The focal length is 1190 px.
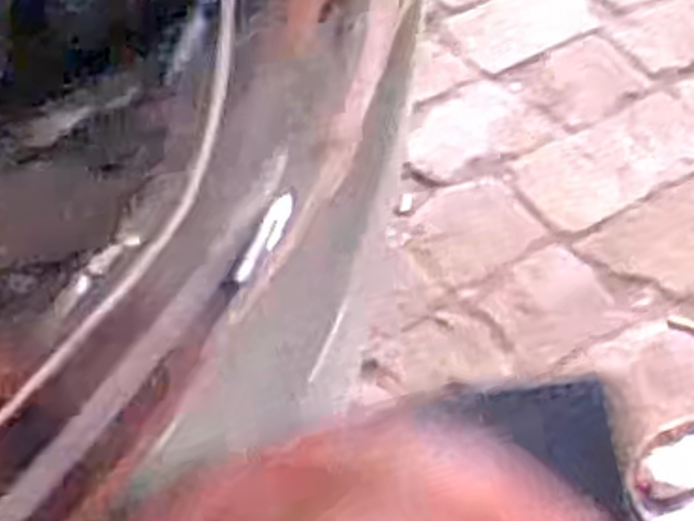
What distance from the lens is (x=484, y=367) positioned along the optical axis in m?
1.084

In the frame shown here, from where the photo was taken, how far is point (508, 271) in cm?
116.1

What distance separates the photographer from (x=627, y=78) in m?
1.324

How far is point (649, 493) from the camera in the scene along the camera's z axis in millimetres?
890

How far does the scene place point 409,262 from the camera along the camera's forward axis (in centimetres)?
115.4

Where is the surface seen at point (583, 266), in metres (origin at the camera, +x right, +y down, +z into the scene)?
(0.236, 0.006, 1.171)

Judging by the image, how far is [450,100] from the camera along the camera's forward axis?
1.324m

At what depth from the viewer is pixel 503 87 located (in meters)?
1.329

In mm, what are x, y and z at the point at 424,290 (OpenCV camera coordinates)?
(75, 29, 1140)

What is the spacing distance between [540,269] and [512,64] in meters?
0.289

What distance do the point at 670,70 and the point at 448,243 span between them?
369 mm

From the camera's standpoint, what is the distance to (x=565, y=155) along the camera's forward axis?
49.67 inches

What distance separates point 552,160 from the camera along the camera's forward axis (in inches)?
49.38

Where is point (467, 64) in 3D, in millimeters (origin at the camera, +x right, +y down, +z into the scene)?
(137, -222, 1347)

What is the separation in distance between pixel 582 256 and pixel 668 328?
0.389ft

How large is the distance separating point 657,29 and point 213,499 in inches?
49.89

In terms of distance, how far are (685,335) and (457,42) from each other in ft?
1.472
